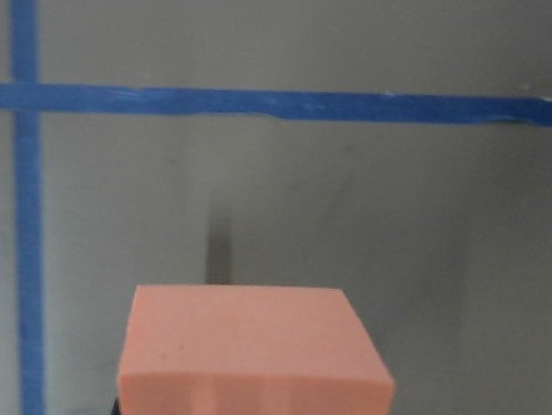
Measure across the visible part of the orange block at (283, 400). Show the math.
Actual size ≈ 5.8 cm
Edges: (120, 400), (390, 400)
Apparent size = 390 - 120 = 270 px
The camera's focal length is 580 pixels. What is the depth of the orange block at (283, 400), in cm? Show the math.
Distance from the camera = focal length · actual size / apparent size = 580 · 5.8 / 270 = 12.5 cm
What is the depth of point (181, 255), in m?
0.216
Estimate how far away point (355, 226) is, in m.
0.212
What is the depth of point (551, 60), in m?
0.202
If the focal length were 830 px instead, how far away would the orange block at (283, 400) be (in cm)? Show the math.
Distance from the camera = focal length · actual size / apparent size = 830 · 5.8 / 270 = 17.8 cm
